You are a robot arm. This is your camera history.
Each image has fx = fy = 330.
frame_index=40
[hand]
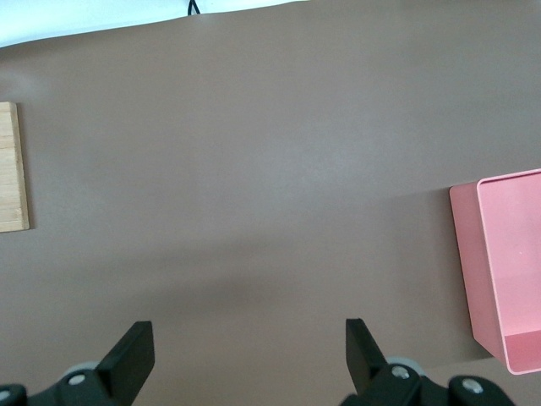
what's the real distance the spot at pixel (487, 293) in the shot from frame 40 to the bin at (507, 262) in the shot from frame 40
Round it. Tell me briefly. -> Approximately 12 centimetres.
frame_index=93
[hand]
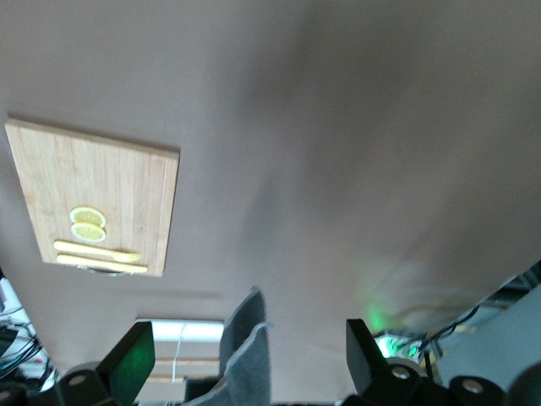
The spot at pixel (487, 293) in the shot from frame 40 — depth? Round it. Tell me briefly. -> Around 55 centimetres.
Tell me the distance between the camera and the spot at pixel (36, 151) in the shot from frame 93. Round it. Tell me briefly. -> About 48 centimetres.
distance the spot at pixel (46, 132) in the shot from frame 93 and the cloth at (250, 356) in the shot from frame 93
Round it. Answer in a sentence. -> That's roughly 42 centimetres.
